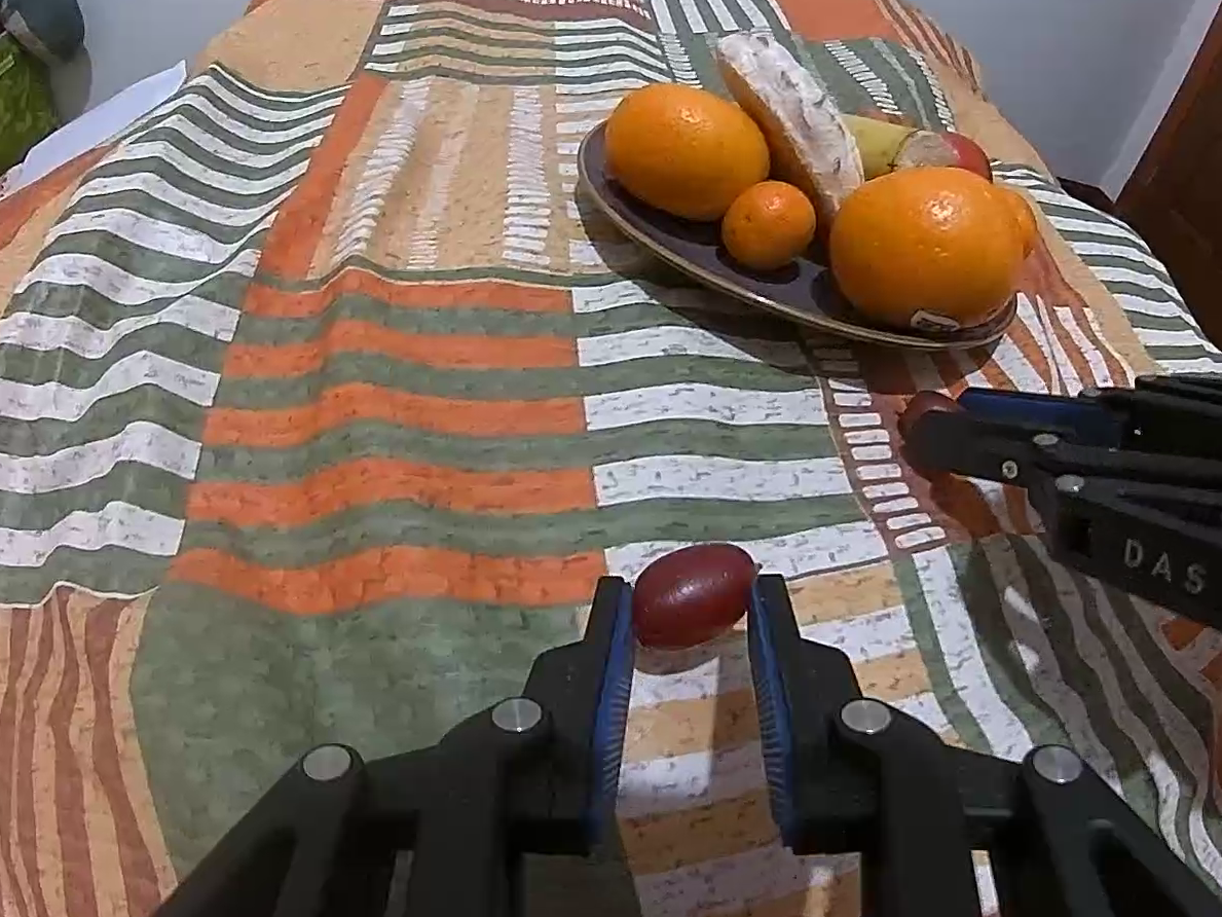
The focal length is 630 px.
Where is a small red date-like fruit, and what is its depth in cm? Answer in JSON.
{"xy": [695, 594], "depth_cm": 11.9}
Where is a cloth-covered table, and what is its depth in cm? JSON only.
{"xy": [386, 389], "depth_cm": 15.9}
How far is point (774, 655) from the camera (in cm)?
9.2
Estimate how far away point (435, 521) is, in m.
0.141
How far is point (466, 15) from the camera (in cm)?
33.2
